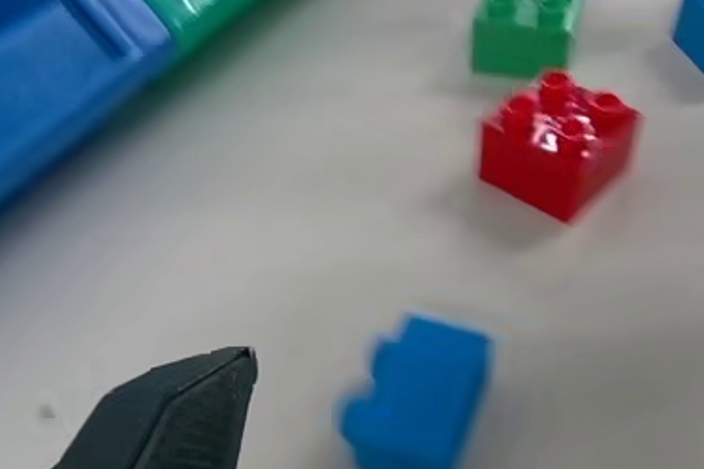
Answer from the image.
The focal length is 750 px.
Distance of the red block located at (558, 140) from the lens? Close to 197 millimetres.
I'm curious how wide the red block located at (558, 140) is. About 38 millimetres across.
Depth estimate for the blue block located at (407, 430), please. Approximately 147 millimetres.
